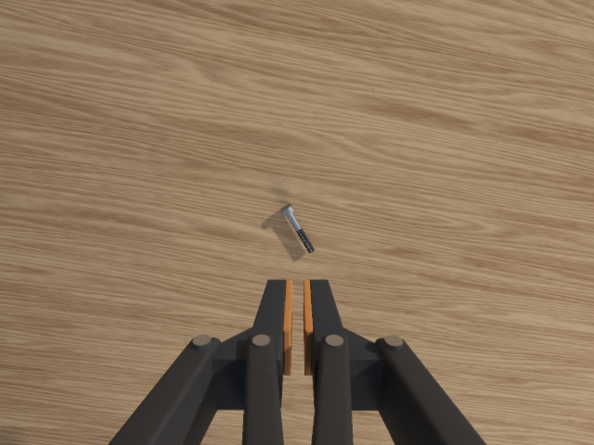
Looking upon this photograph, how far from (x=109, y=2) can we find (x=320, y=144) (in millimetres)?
144

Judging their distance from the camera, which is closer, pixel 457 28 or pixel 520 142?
pixel 457 28

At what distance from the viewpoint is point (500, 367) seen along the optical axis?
288 millimetres

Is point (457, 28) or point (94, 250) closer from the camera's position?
point (457, 28)

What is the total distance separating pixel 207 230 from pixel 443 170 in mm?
165

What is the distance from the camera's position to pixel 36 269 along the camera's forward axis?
0.244 m

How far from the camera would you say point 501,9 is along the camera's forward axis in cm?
20.7

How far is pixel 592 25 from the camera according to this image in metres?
0.212

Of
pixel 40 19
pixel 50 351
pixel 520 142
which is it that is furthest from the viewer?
pixel 50 351

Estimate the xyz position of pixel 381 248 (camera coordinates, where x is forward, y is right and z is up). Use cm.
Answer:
(25.1, 6.1, -1.9)

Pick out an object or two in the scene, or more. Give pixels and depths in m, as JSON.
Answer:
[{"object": "bolt", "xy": [296, 226], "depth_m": 0.235}]

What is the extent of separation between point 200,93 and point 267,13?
60 mm

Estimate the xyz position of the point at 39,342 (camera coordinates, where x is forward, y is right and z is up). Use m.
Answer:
(0.262, -0.193, -0.090)

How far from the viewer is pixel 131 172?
22.7cm

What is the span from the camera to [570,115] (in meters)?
0.228

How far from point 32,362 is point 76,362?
0.033m

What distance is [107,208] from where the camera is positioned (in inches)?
9.19

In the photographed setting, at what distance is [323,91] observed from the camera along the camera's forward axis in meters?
0.217
